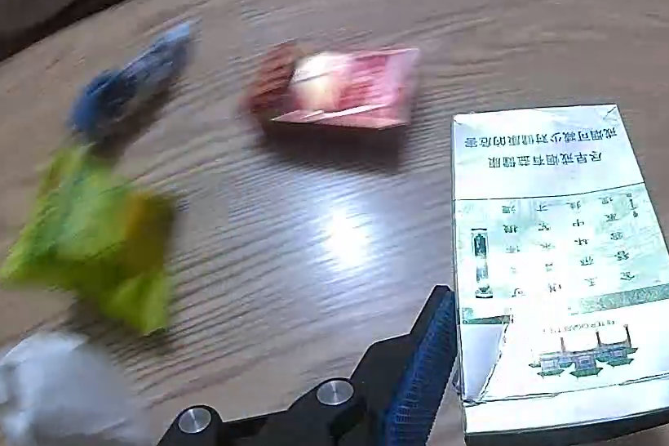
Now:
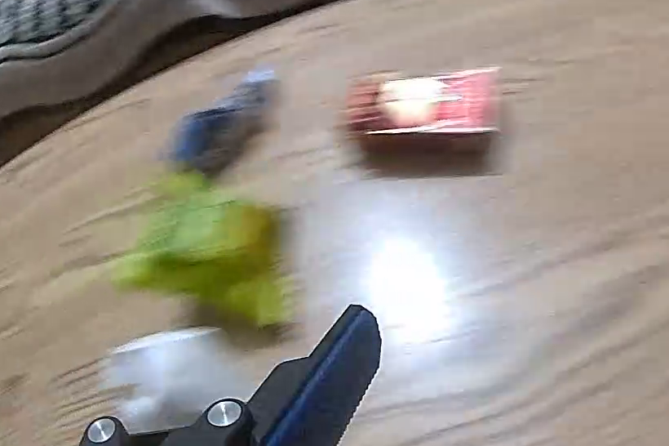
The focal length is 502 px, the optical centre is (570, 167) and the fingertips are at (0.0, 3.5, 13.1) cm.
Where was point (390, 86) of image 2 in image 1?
[305, 61]
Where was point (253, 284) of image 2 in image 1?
[142, 283]
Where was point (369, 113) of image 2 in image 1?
[279, 90]
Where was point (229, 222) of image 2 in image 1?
[113, 219]
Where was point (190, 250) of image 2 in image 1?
[70, 245]
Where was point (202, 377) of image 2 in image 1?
[78, 396]
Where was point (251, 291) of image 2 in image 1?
[139, 291]
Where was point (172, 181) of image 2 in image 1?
[68, 156]
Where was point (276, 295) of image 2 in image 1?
[164, 298]
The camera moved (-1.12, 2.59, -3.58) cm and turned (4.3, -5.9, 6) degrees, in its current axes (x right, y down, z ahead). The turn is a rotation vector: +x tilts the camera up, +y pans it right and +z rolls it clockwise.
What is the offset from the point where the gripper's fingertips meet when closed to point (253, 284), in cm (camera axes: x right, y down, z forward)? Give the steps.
Match in image 1: (142, 283)
Lens distortion: too large to triangulate
Estimated depth: about 19.9 cm
Right of the camera: about -15.0 cm
Down from the camera: about 5.6 cm
Offset = (right, down, depth) - fingertips = (-15.0, 5.6, 19.9) - (0.0, 3.5, 13.1) = (-15.0, 2.1, 6.8) cm
Between the fingers? no
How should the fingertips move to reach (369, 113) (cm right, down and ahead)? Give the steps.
Match in image 1: (279, 90)
Lens distortion: large, but it has little effect on this depth
With the camera's turn undone = (279, 90) rotated by (-4.3, 5.9, -6) degrees = (342, 157)
Disparity in y = 157 - 113 = 44 px
Pixels from centre = 157 - 167 = -10 px
Depth = (focal length * move down - pixels from centre * move ahead) / disparity = (502 * 2.59 - (-10) * (-3.58)) / 44 = (1300.18 - 35.8) / 44 = 1264.38 / 44 = 28.7 cm
Right of the camera: about -12.1 cm
Down from the camera: about -3.2 cm
Offset = (right, down, depth) - fingertips = (-12.1, -3.2, 28.7) - (0.0, 3.5, 13.1) = (-12.1, -6.7, 15.6) cm
Between the fingers? no
